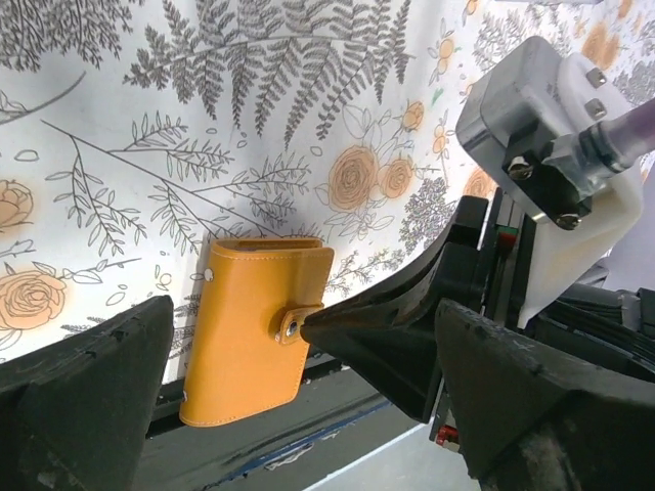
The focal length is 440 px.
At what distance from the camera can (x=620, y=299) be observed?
0.166m

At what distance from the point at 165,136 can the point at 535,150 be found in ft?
0.451

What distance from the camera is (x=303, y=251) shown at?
233 mm

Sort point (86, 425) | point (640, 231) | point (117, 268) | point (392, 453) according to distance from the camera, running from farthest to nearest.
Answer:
point (640, 231) → point (392, 453) → point (117, 268) → point (86, 425)

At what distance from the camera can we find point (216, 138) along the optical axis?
0.194m

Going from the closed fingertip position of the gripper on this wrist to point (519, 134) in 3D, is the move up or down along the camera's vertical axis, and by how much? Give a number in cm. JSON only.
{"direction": "up", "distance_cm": 4.9}

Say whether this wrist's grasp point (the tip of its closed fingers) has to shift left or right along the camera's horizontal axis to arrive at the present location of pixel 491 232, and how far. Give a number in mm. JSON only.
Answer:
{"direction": "right", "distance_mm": 69}

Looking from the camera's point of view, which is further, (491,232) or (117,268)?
(117,268)

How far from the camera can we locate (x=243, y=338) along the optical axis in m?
0.229

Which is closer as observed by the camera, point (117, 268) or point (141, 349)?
point (141, 349)

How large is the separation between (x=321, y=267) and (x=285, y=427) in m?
0.139

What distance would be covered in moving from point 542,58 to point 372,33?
5.07 inches

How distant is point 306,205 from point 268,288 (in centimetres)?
5.2

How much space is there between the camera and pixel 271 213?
0.231 meters

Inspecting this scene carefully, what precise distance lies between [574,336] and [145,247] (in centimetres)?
17.3

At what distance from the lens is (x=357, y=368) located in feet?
0.751

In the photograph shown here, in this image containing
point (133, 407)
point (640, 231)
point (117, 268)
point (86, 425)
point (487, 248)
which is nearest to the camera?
point (86, 425)

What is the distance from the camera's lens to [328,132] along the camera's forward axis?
236mm

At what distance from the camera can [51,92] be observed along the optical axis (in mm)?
146

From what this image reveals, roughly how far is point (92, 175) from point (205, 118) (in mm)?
52

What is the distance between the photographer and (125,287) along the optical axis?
7.57 inches

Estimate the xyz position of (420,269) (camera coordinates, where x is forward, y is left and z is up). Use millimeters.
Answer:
(190, -39, -10)

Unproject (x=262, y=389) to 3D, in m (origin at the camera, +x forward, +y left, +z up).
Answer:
(0.254, 0.038, -0.084)

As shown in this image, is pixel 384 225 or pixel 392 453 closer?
pixel 384 225

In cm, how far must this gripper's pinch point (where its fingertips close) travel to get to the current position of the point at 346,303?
8.0

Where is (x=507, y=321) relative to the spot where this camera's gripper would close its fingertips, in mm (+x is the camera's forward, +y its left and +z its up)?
(2, -70, -5)

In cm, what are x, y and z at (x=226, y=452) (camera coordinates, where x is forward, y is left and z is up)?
(28.3, 6.6, -13.6)
